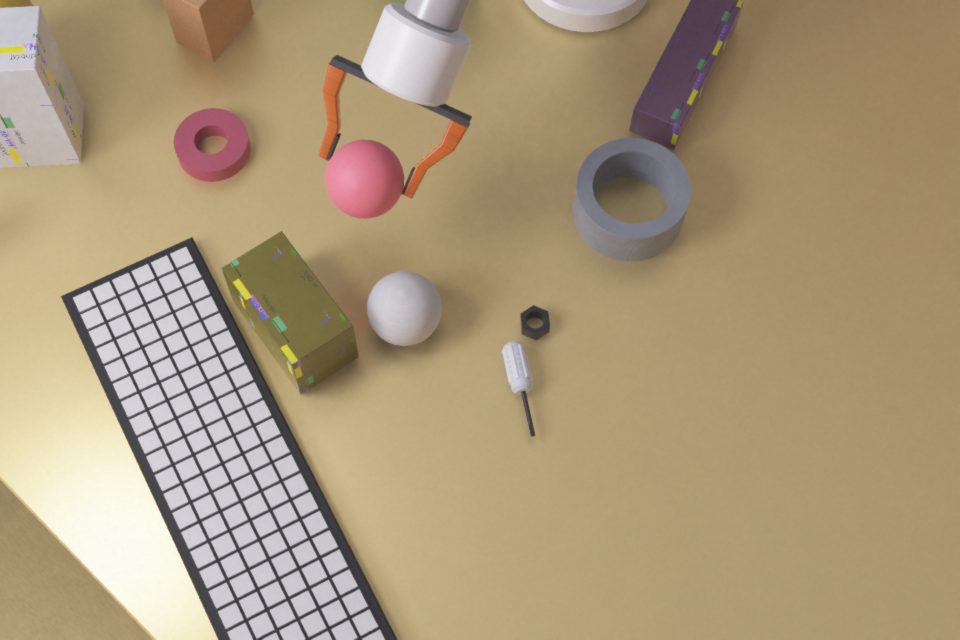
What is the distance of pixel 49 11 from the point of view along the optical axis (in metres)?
1.421

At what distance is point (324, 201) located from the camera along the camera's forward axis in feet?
4.380

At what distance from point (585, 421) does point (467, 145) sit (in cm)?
30.3

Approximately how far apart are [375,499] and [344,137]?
367 millimetres

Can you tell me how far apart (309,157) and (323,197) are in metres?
0.047

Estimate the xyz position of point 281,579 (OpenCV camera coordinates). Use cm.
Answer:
(-16.5, 21.6, 116.9)

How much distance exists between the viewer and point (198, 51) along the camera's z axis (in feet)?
4.574

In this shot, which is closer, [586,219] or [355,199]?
[355,199]

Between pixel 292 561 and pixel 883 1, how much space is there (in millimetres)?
820

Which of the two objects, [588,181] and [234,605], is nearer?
[234,605]

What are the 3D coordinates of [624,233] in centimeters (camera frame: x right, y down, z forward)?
(13.1, -7.8, 127.0)

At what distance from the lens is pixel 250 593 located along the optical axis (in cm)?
116.7

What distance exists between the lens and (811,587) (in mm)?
1188

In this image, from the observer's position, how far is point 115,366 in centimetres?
124.5

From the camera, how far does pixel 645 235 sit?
1270 mm

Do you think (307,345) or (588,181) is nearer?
(307,345)

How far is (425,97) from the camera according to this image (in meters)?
1.125
